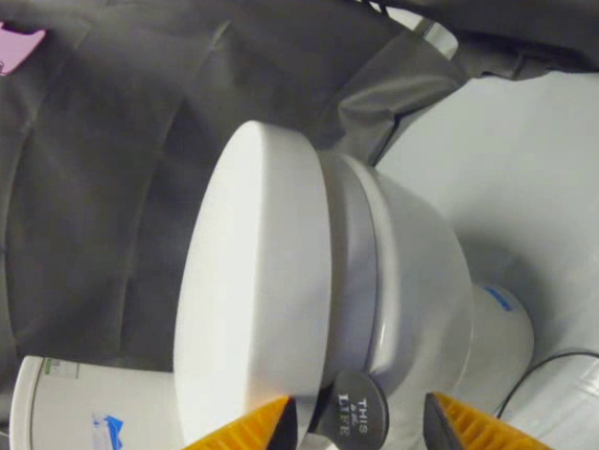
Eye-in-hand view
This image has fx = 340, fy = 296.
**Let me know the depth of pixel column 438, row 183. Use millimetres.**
762

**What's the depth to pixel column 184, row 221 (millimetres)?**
967

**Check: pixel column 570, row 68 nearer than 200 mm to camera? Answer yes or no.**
No

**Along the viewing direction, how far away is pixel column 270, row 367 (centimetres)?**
14.2

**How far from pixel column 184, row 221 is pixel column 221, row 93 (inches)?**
17.0

